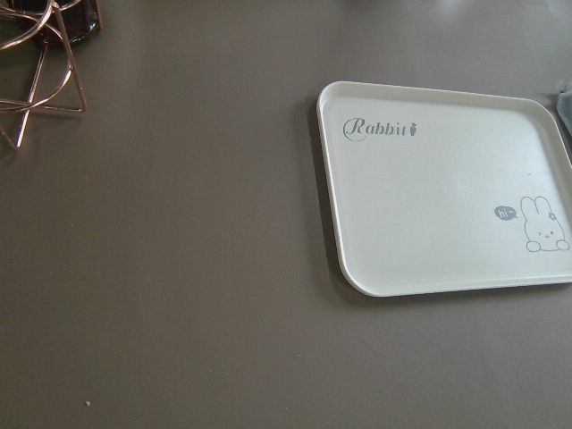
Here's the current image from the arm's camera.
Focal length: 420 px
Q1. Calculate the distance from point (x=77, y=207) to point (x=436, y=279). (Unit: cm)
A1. 31.9 cm.

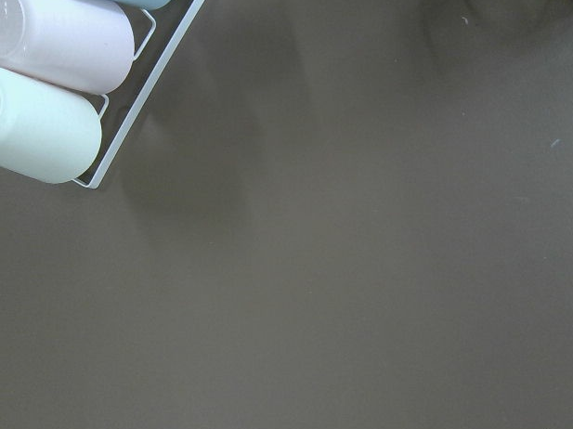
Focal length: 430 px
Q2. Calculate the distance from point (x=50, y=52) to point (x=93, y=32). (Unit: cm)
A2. 3.4 cm.

